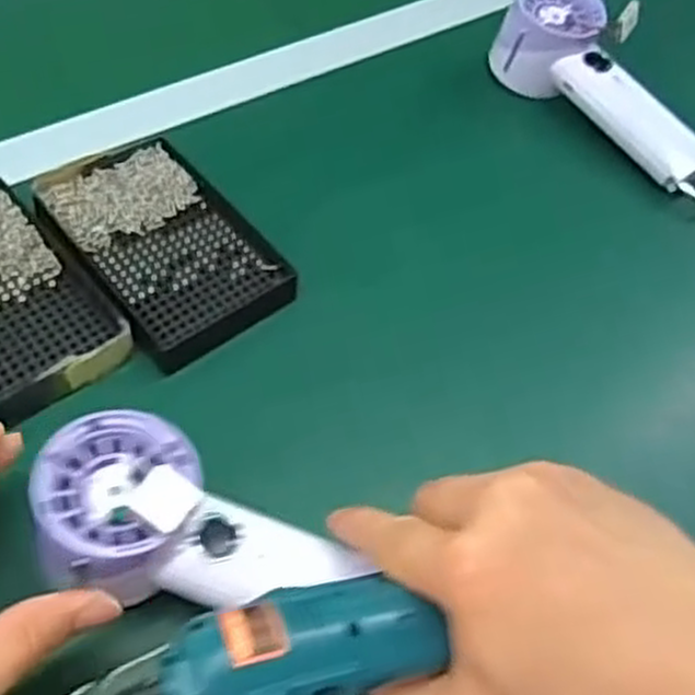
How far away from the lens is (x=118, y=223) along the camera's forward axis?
481mm

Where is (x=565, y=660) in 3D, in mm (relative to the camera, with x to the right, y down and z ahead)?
(68, 98, 285)

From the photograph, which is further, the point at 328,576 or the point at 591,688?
the point at 328,576

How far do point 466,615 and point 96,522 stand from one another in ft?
0.487

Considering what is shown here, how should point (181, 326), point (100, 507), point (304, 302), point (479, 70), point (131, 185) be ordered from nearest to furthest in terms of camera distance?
point (100, 507), point (181, 326), point (131, 185), point (304, 302), point (479, 70)

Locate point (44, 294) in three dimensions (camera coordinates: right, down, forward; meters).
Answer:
(-0.163, -0.028, 0.451)

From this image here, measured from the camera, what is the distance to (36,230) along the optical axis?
467 millimetres

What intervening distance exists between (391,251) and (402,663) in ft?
1.080

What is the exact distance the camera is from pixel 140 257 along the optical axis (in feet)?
1.551

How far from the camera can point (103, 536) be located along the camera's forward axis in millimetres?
341

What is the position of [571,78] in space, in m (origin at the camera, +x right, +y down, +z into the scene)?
(0.154, -0.185, 0.587)

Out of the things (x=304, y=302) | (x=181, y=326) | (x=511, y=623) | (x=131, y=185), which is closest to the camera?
(x=511, y=623)

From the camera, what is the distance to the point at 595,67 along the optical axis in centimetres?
59.0

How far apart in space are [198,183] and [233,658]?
0.977 feet

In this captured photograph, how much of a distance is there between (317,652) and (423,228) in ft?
1.167

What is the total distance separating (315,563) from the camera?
366mm

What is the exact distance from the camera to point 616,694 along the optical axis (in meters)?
0.285

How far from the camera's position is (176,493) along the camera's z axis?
0.342 m

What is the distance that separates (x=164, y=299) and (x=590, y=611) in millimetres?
272

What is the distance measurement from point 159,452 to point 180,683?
10.4 centimetres

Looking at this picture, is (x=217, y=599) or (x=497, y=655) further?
(x=217, y=599)

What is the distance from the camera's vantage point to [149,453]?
1.203 ft

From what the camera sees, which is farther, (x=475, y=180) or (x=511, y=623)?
(x=475, y=180)
